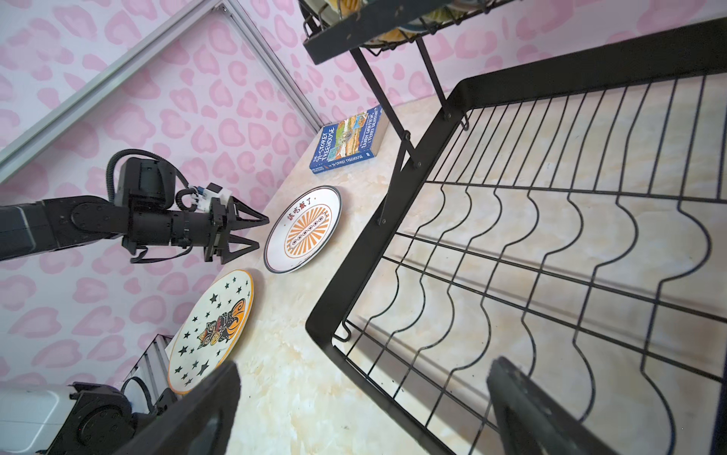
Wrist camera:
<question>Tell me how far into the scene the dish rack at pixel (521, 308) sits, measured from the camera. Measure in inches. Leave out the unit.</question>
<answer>9</answer>
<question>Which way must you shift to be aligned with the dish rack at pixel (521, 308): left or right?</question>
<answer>right</answer>
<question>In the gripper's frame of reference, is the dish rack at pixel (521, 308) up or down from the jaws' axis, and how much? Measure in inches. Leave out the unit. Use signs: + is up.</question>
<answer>-3</answer>
